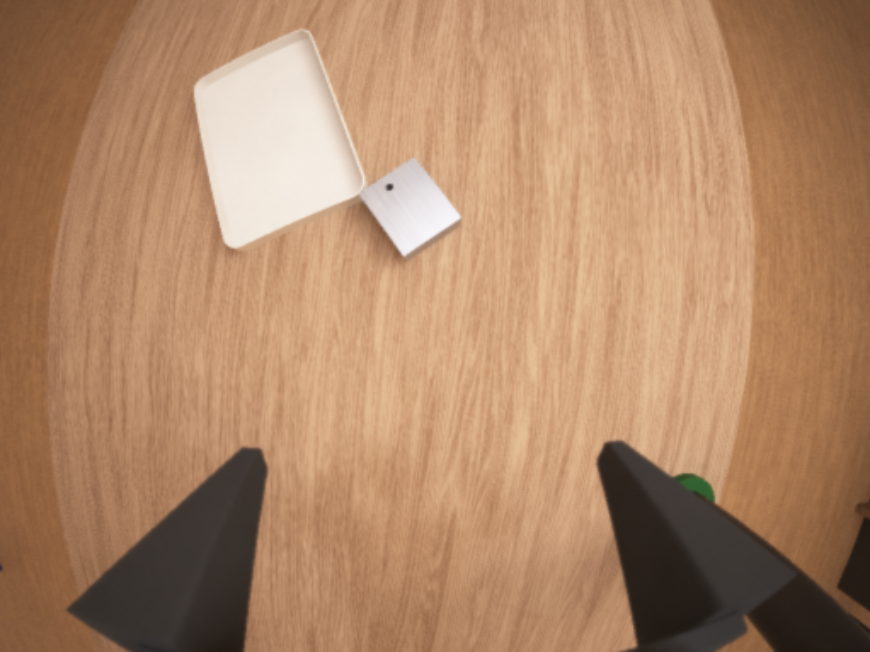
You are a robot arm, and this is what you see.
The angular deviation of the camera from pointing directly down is 2 degrees.
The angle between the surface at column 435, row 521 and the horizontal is 0 degrees.
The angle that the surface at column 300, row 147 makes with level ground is 0 degrees.
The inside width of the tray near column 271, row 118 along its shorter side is 16.1 centimetres.
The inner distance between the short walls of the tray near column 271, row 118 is 25.1 centimetres.
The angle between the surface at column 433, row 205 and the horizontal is 0 degrees.
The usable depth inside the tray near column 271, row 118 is 1.9 centimetres.
